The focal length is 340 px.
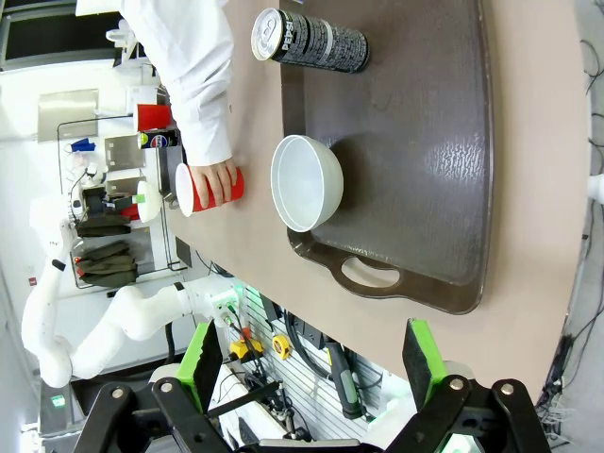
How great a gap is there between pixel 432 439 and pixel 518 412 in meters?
0.029

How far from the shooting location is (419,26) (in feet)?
0.896

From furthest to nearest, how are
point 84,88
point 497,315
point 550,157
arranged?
point 84,88 → point 497,315 → point 550,157

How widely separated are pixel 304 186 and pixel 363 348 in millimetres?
227

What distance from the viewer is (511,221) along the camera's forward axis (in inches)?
9.72

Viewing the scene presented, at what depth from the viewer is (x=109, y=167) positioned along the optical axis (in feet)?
11.652

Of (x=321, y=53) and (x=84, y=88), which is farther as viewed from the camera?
(x=84, y=88)

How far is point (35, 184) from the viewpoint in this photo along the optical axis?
3012mm

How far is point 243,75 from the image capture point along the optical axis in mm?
561

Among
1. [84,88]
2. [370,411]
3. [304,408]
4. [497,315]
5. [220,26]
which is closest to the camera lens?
[497,315]

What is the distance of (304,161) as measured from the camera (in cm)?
42.9

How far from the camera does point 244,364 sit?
110.7cm

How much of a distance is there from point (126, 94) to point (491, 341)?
432.0 centimetres

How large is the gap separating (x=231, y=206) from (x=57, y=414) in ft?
12.205

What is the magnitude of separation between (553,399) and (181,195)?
4.849 ft

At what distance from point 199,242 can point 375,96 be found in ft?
2.310

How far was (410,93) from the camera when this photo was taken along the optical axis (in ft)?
0.993

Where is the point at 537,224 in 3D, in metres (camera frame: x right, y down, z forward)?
(0.182, -0.008, 0.228)

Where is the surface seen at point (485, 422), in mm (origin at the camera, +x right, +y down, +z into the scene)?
(55, 58, 85)

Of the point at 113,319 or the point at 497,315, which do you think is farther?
the point at 113,319

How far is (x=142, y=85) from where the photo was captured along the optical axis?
11.595ft

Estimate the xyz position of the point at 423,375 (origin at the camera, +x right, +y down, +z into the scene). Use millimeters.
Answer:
(39, 47, 104)

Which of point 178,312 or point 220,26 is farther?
point 178,312
